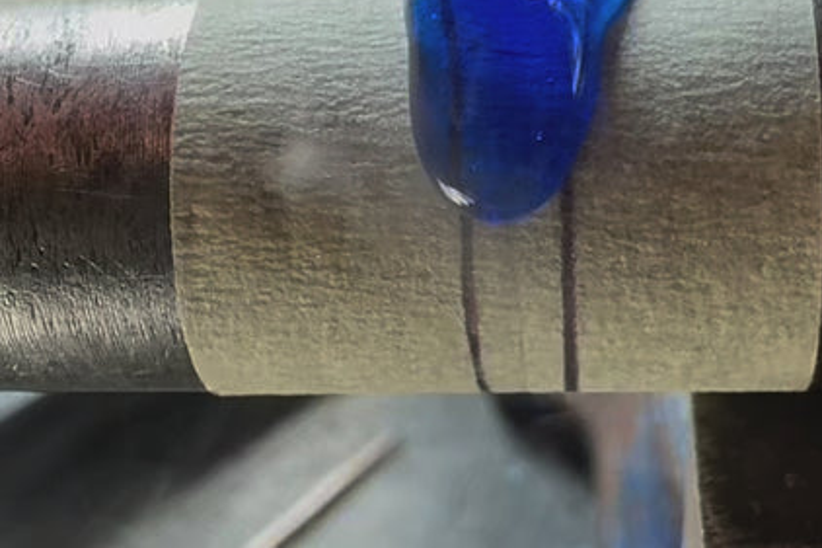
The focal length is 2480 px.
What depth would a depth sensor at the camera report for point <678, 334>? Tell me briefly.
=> Around 92 mm.
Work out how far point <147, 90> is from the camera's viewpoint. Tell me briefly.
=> I'd say 94 mm.
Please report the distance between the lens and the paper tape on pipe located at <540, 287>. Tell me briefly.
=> 91 mm.
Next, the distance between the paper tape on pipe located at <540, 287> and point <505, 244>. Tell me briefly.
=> I'd say 2 mm.
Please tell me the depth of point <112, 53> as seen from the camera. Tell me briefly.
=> Maybe 95 mm.
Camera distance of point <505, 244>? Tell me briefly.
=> Roughly 91 mm.
